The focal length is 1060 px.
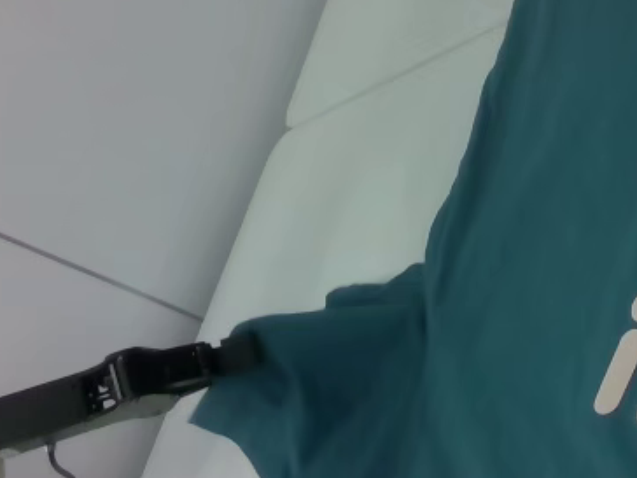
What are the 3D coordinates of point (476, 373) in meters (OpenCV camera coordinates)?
(0.073, 0.062, 0.483)

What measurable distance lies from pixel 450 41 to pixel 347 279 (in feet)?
0.54

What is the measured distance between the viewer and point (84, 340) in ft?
2.93

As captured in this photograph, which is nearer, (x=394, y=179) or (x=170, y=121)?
(x=394, y=179)

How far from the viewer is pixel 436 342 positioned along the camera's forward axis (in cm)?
51.7

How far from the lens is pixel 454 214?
0.54 meters

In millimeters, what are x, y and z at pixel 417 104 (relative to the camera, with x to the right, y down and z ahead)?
(64, -87, 679)

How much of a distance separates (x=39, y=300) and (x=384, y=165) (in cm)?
34.0

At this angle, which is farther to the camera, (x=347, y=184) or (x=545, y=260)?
(x=347, y=184)

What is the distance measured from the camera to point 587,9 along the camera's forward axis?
0.53 meters

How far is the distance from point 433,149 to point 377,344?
0.13 m

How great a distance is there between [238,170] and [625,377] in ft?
1.89

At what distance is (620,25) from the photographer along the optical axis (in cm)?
50.1

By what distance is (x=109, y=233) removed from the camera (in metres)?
0.89

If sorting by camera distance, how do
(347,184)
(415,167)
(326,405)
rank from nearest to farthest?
1. (326,405)
2. (415,167)
3. (347,184)

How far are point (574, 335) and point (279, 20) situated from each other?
22.71 inches

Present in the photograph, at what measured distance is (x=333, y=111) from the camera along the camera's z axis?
81.5 centimetres

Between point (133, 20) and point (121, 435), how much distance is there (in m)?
0.34

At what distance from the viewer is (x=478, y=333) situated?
494mm

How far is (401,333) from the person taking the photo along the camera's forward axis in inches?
22.07

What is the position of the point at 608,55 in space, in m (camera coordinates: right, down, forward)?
(0.139, -0.089, 0.501)

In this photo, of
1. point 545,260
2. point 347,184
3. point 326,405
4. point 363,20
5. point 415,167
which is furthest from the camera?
point 363,20

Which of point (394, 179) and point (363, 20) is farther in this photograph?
point (363, 20)
